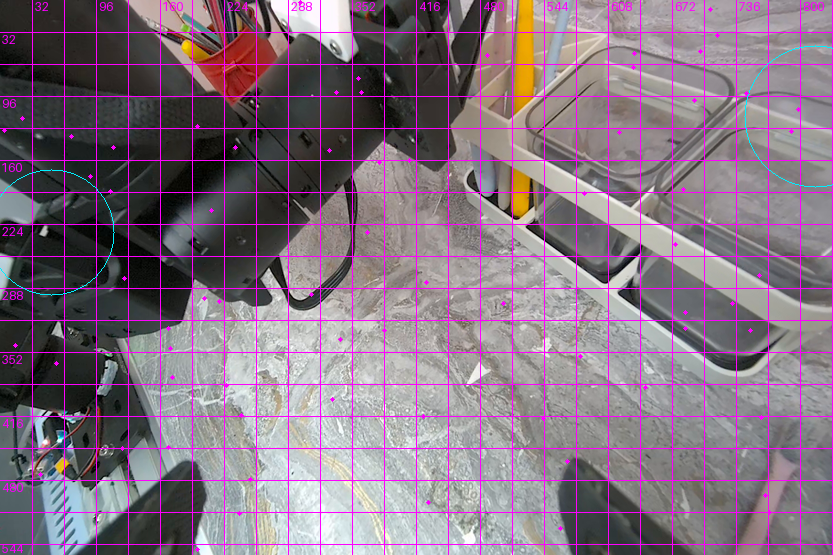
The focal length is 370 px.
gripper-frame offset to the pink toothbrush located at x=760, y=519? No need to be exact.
Right by 190 millimetres / down by 101 millimetres / forward by 55 millimetres.
